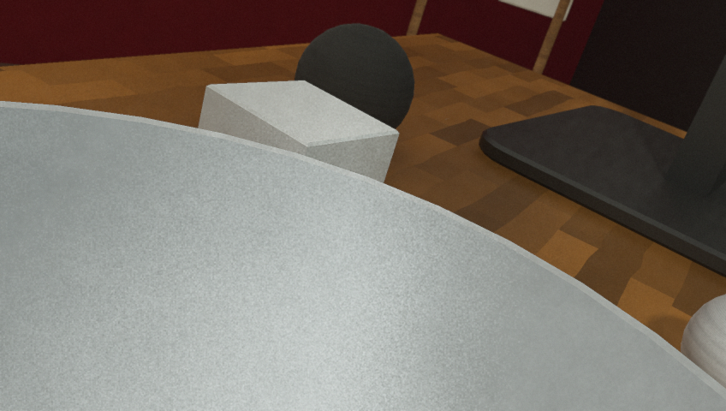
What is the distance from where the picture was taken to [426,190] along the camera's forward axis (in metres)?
0.33

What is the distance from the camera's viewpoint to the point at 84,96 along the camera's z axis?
314 mm

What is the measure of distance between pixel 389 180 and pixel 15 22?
2.47 m

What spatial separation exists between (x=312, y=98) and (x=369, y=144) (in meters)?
0.03

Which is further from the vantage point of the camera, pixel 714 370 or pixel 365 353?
pixel 714 370

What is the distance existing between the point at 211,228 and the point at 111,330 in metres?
0.03

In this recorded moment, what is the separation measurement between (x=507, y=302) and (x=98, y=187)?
8.5 cm

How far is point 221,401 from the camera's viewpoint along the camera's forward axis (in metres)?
0.15

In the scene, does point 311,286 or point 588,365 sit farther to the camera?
point 311,286

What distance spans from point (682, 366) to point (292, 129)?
103 mm

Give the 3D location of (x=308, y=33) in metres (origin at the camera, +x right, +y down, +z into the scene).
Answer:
(-0.227, -0.718, 3.026)

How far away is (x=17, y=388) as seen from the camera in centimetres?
13.6

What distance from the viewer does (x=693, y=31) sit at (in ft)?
11.41

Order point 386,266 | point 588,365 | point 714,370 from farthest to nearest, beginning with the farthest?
point 714,370, point 386,266, point 588,365

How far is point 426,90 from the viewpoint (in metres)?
0.49

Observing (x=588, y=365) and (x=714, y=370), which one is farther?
(x=714, y=370)

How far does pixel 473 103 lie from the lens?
49.6cm

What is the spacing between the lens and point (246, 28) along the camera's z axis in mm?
2865

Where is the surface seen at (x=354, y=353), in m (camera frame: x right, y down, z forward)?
(-0.002, 0.031, 0.151)

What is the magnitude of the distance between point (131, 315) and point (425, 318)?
61 millimetres

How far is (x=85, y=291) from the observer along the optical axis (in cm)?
14.6

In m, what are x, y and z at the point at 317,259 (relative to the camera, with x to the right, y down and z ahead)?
(-0.010, 0.012, 0.155)

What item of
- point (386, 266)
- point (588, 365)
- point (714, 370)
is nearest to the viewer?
point (588, 365)
